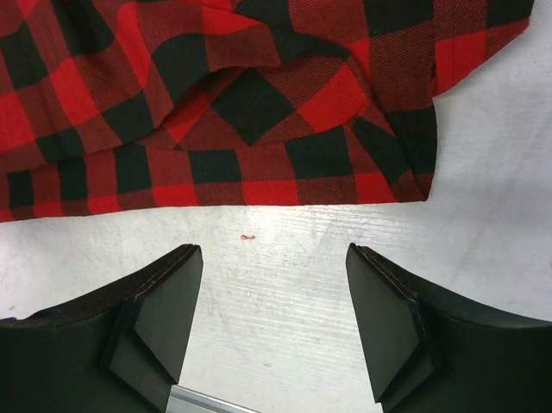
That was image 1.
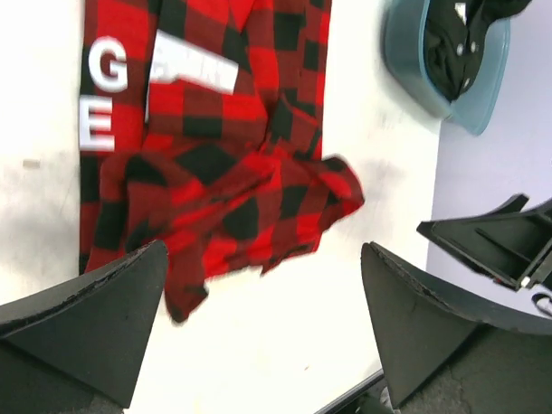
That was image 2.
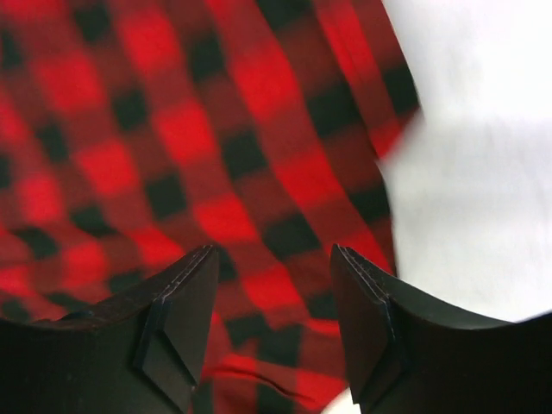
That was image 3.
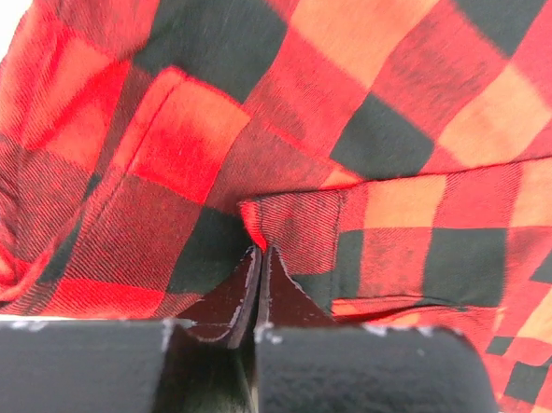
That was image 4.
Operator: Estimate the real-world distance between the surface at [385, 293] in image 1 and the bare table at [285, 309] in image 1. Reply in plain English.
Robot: About 0.167 meters, straight-line.
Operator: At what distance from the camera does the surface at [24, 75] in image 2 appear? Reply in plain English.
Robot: Maybe 0.235 meters.
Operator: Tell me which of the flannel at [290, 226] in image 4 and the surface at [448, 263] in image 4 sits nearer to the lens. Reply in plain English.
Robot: The flannel at [290, 226] in image 4, I think.
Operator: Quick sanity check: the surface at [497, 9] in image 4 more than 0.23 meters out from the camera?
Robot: no
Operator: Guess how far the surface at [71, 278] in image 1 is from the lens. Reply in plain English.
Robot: It's roughly 0.355 meters from the lens.
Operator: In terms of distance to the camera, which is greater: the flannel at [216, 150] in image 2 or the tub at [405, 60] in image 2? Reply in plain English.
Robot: The tub is more distant.
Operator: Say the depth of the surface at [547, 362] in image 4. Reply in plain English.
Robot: Around 0.238 meters.
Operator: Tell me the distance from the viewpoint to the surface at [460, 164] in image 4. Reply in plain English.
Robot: Looks like 0.160 meters.
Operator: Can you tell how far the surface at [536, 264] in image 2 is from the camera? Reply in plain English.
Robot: 0.305 meters.
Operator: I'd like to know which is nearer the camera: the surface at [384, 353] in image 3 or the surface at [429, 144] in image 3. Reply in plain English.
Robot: That would be the surface at [384, 353] in image 3.
